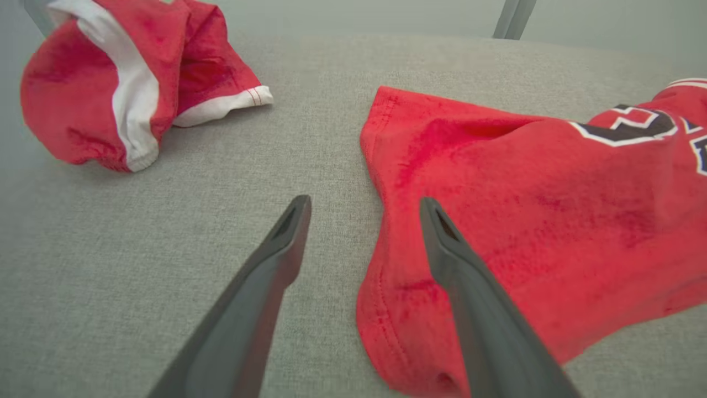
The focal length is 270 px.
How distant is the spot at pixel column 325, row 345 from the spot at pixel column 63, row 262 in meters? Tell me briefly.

Around 0.171 metres, point to point.

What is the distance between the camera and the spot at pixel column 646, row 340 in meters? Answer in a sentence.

The spot at pixel column 646, row 340 sits about 0.139 metres away.

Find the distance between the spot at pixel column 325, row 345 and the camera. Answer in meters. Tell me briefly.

About 0.138 metres.

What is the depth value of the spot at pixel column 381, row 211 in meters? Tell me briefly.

Approximately 0.180 metres.

